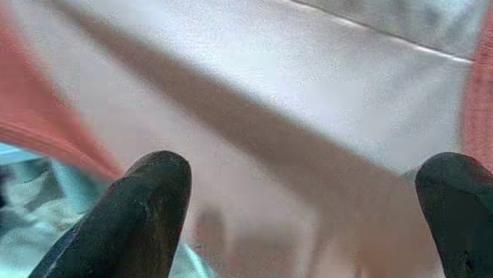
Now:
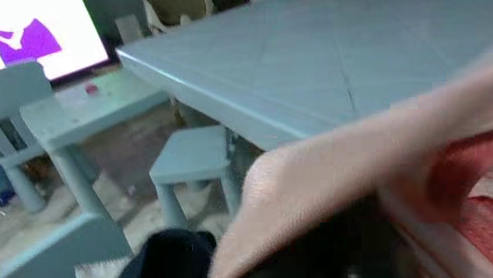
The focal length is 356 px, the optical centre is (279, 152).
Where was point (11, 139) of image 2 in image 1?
out of view
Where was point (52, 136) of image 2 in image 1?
out of view
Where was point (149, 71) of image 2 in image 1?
out of view
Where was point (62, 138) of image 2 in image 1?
out of view
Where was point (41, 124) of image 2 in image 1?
out of view
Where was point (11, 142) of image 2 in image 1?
out of view
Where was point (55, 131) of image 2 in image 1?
out of view
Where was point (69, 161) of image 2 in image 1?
out of view
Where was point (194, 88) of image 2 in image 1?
out of view
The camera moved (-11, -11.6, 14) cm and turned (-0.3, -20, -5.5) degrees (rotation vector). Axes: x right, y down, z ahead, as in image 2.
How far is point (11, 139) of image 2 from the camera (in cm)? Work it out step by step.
Same point in image 1: out of view, so can't triangulate
Depth by eye ≈ 139.6 cm
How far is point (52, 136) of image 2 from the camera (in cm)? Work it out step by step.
Same point in image 1: out of view, so can't triangulate
Depth by eye ≈ 108.7 cm
